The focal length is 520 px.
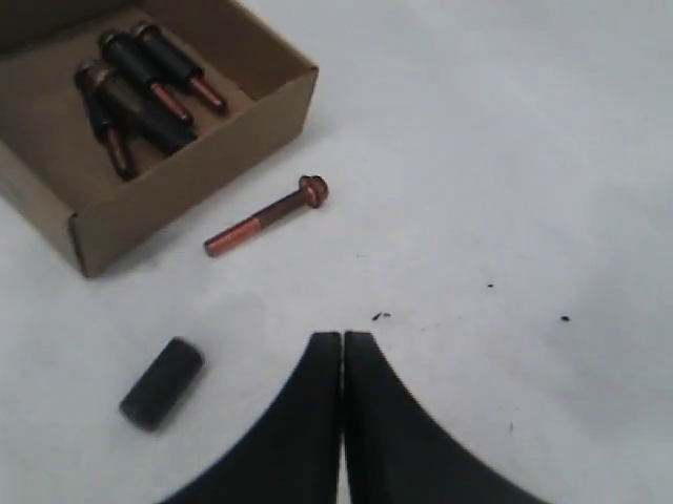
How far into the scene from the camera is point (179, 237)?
27.1 centimetres

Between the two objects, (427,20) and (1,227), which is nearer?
(1,227)

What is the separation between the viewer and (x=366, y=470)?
6.9 centimetres

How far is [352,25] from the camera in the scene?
0.399 meters

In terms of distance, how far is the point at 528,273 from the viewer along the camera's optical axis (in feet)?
1.012

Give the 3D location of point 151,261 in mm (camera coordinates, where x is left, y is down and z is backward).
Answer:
(93, 16, -261)

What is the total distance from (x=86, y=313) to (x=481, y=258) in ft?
0.695

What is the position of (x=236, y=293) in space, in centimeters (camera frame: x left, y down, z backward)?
(5.1, 3.2, -26.2)

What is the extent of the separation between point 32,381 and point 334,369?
0.184 m

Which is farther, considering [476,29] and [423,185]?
[476,29]

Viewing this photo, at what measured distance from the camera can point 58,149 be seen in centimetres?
28.2

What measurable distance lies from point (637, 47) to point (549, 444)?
38.4 cm

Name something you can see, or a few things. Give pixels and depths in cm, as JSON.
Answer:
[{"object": "black sleeve", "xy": [161, 383], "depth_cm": 22.1}]

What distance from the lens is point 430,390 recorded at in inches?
10.15

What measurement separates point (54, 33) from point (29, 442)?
9.17 inches

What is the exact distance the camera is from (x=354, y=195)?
31.2cm

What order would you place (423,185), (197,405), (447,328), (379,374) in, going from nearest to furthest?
(379,374) → (197,405) → (447,328) → (423,185)

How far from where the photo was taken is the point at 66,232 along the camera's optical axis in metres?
0.222
